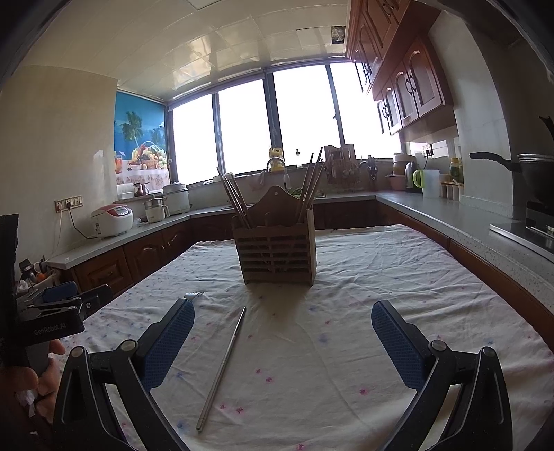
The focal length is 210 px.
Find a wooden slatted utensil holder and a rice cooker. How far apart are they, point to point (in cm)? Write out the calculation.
Wooden slatted utensil holder: pixel (276, 251), depth ≈ 38.7 cm
Rice cooker: pixel (112, 220), depth ≈ 105.7 cm
Offset across the image ≈ 109.1 cm
Depth offset = 105.7 - 38.7 = 67.0 cm
Total distance = √(offset across the image² + depth offset²) = √(109.1² + 67.0²) = 128.0 cm
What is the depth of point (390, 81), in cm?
108.9
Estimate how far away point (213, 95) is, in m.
2.012
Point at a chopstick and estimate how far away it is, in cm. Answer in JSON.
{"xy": [208, 403], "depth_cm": 15.6}
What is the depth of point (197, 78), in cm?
180.1
